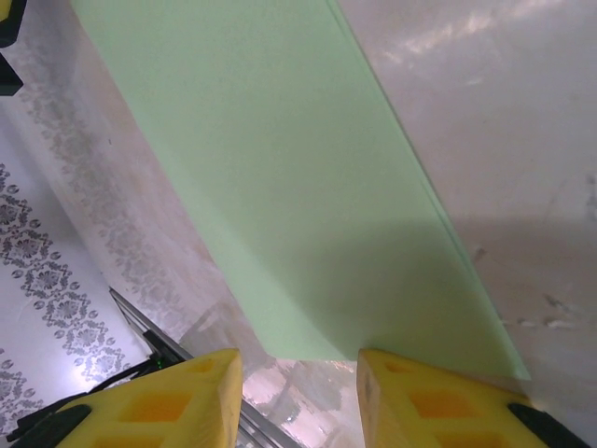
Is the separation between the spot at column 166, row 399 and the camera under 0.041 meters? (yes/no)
no
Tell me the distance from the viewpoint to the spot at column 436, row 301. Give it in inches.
2.7 inches
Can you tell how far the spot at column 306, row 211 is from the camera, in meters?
0.086 meters
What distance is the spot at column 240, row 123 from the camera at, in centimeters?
8.9 centimeters
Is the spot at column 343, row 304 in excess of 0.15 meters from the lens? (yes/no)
no
